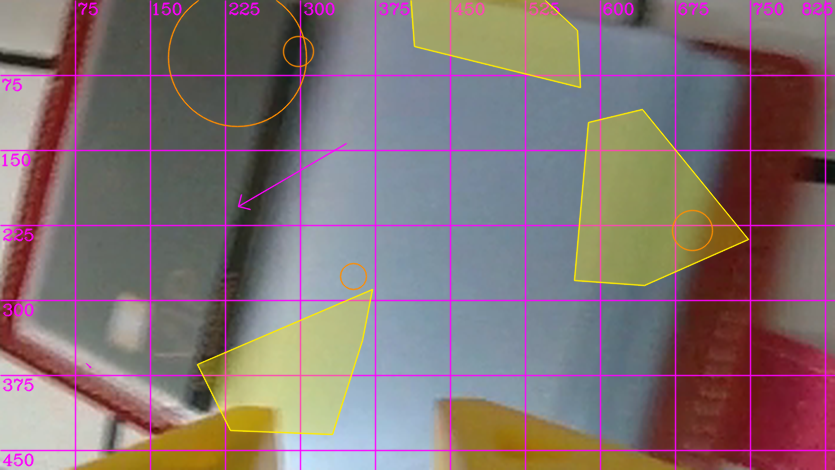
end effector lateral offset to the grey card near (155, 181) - Left 4.0 centimeters
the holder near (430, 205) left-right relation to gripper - Right
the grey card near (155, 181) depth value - 19.9 centimeters
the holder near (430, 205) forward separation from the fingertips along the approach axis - 7.5 centimeters
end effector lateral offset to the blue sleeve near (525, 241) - Right 3.0 centimeters
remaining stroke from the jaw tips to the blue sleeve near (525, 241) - 6.4 centimeters
